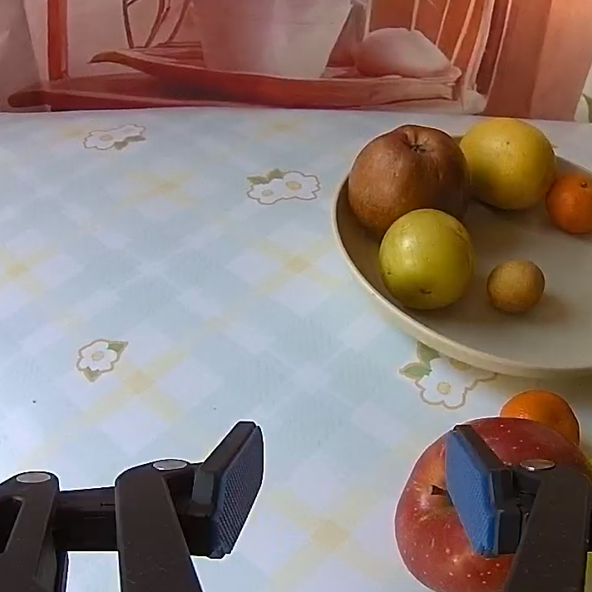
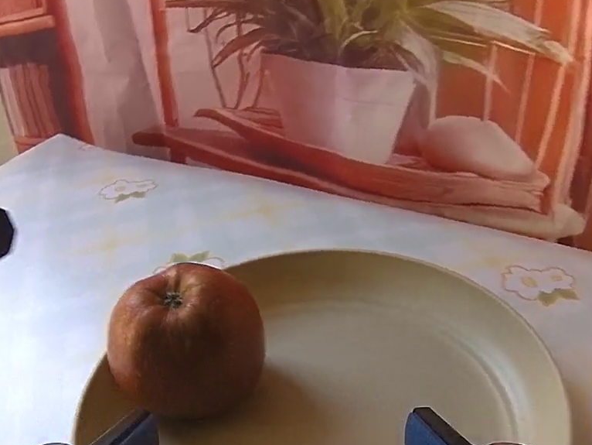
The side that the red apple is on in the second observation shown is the left.
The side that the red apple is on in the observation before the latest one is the right.
